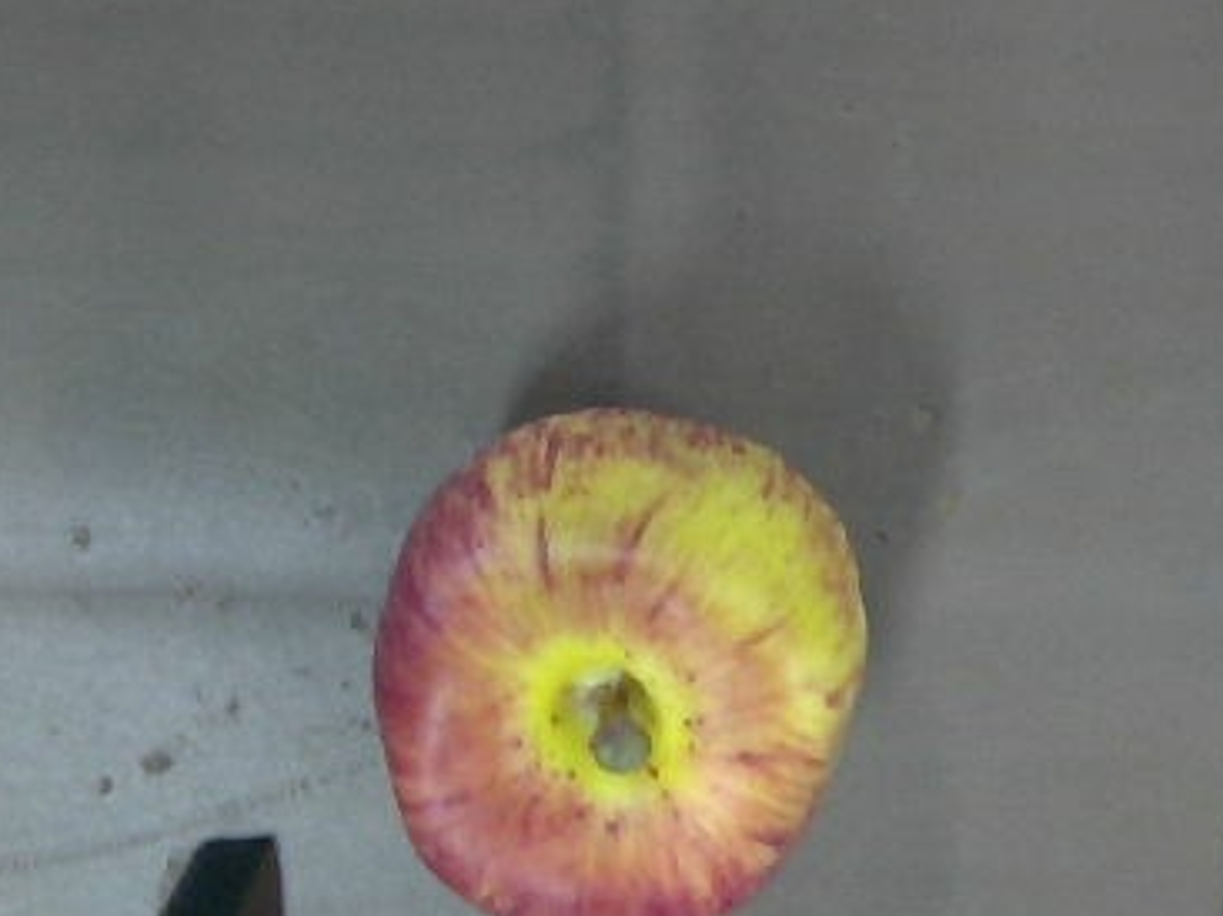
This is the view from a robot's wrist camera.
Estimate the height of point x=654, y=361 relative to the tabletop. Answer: It's 0 mm up.
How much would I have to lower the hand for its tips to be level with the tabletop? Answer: I'd estimate 91 mm.
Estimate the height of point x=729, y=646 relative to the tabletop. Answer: Its height is 61 mm.
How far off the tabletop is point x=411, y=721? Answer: Its height is 58 mm.
